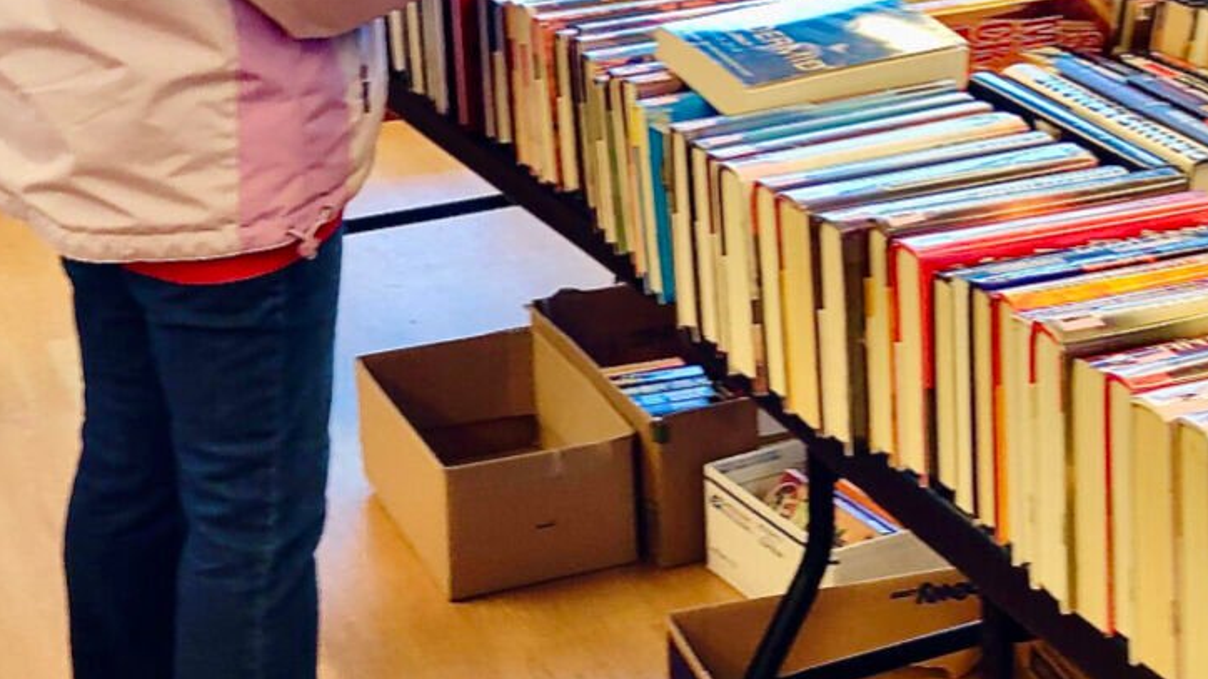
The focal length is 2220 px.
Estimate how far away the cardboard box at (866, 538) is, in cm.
297.1
